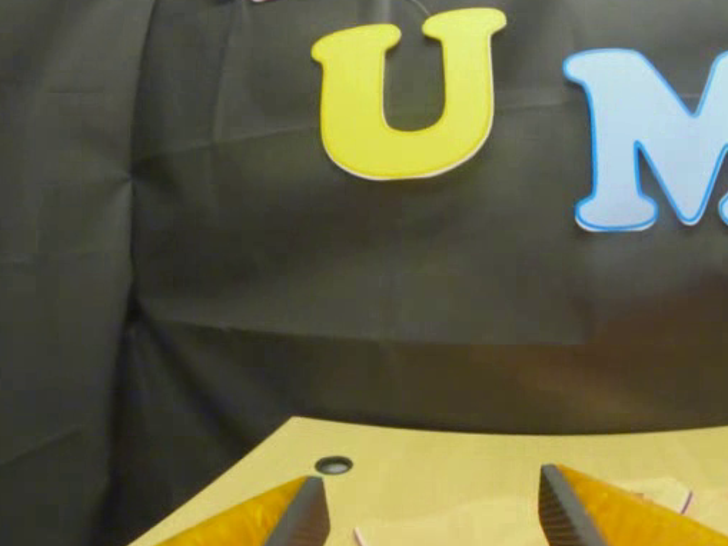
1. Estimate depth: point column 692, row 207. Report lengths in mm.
About 558 millimeters.
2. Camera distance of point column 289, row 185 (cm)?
About 84.7 centimeters.
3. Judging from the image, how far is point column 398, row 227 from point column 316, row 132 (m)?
About 0.267 meters.
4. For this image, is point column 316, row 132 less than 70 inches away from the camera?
Yes.
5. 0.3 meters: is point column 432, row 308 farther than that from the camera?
Yes.
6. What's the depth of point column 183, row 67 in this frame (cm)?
About 96.2 centimeters.
